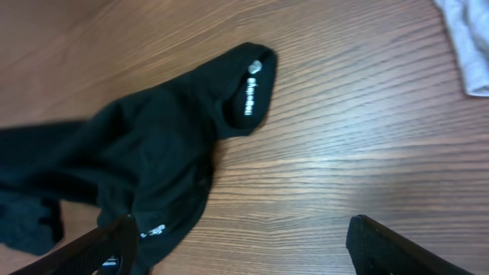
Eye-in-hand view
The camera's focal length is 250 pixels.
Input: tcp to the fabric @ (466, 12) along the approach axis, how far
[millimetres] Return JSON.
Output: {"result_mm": 179}
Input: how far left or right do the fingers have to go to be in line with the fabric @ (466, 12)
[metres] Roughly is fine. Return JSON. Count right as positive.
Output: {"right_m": 0.20}
